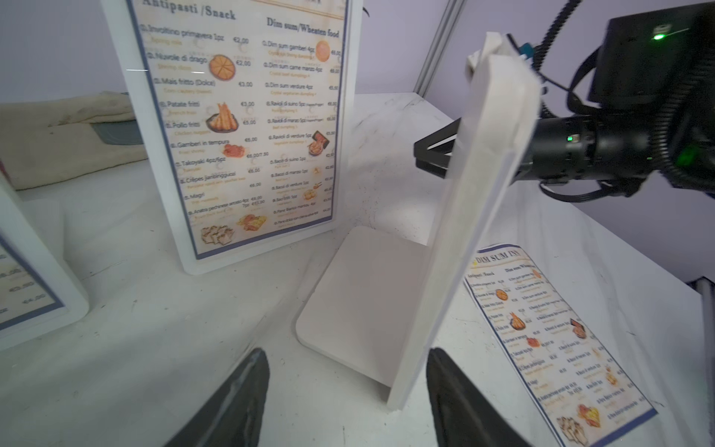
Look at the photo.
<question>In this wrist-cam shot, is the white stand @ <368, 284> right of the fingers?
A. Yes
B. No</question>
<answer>A</answer>
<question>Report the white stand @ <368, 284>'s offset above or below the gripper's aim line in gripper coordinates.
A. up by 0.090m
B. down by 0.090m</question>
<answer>B</answer>
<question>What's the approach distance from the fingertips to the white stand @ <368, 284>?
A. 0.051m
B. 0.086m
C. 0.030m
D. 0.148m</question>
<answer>D</answer>
